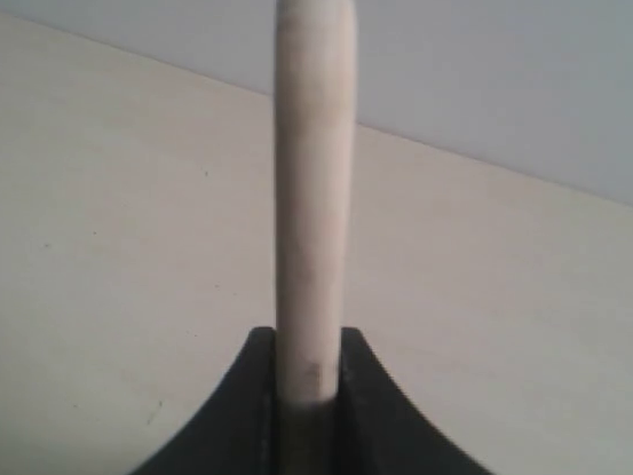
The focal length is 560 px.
pixel x=464, y=342 distance from lens - 30.0 cm
closer to viewer pixel x=119, y=285 vs pixel x=245, y=372 - pixel x=245, y=372
measured depth of pixel x=414, y=329 - 30.1 cm
pixel x=406, y=229 distance from pixel x=452, y=181 - 7.2 cm
